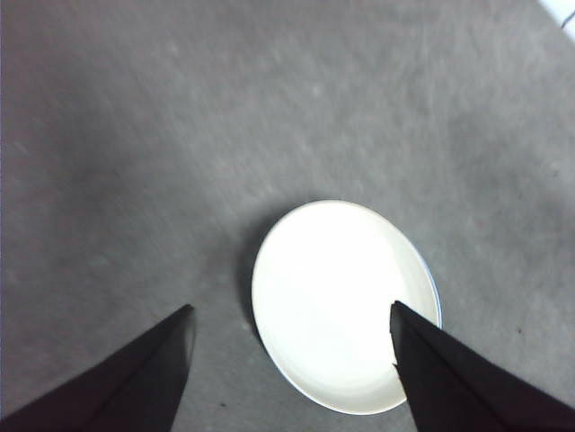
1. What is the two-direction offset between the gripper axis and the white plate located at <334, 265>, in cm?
4.1 centimetres to the right, 12.7 centimetres down
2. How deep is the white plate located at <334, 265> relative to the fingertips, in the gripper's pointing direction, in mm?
279 millimetres
